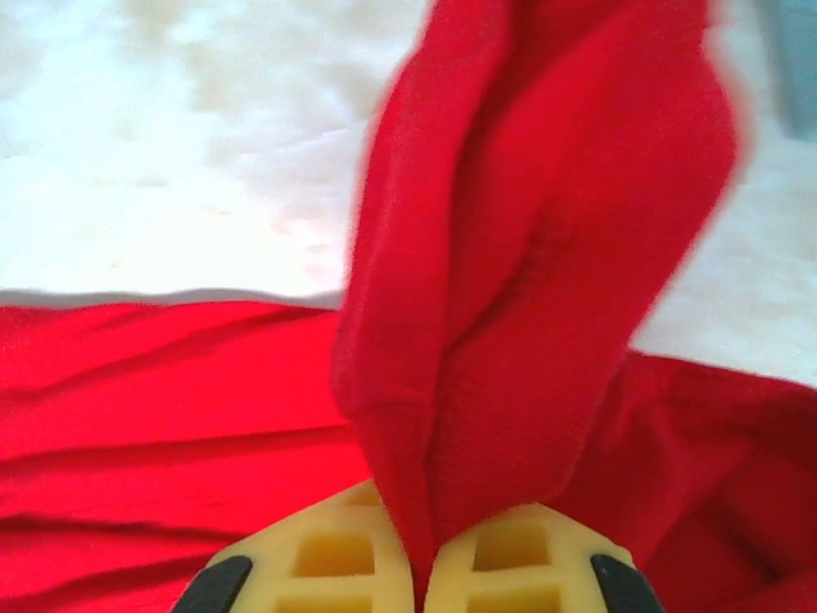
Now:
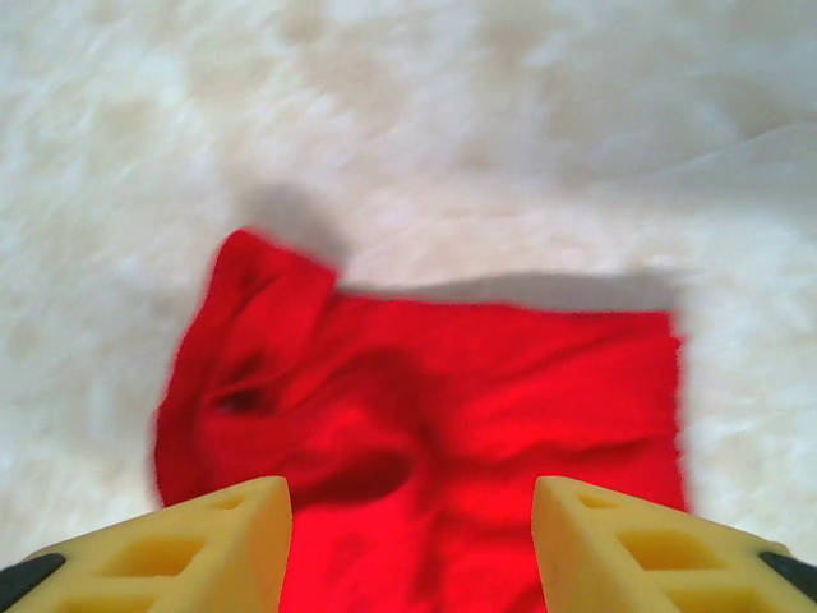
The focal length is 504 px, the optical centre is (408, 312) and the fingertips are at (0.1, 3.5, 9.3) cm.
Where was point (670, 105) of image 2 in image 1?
[302, 86]
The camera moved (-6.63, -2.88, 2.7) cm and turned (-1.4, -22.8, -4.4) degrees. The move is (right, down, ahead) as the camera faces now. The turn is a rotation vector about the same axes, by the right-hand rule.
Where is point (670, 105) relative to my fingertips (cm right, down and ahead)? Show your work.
Same point in image 1: (302, 86)
Lens distortion: small
With the camera's turn undone = (302, 86) rotated by (1.4, 22.8, 4.4) degrees = (524, 70)
Disparity in x = 524 - 670 = -146 px
Pixels from centre = 524 - 408 = 116 px
Depth = (focal length × move right - pixels from centre × move ahead) / disparity = (504 × (-6.63) - 116 × 2.7) / (-146) = (-3341.52 - 313.2) / (-146) = -3654.72 / (-146) = 25.0 cm
Right of the camera ≈ 13.2 cm
Down from the camera ≈ -10.4 cm
From the fingertips = (right, down, depth) - fingertips = (13.2, -10.4, 25.0) - (0.1, 3.5, 9.3) = (13.1, -13.9, 15.7) cm
Between the fingers? no
